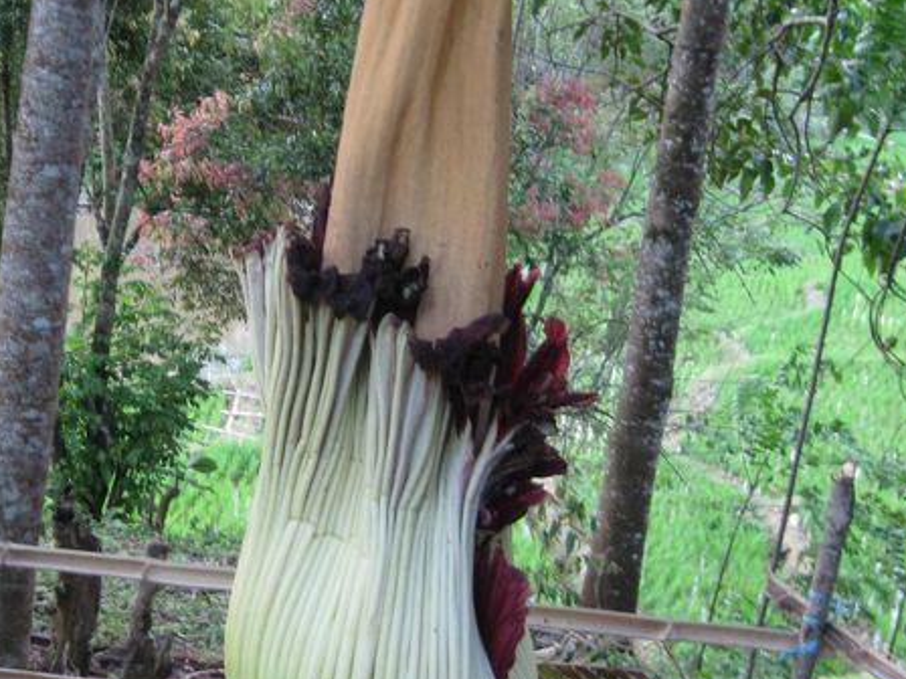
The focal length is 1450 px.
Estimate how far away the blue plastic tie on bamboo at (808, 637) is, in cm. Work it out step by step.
Opposite edges: (817, 610), (807, 659)
Physical span ~ 7.4 cm
Apparent span = sqrt((817 - 807)**2 + (659 - 610)**2) = 50 px
Depth = focal length * physical span / apparent span = 1450 * 7.4 / 50 = 214.6 cm
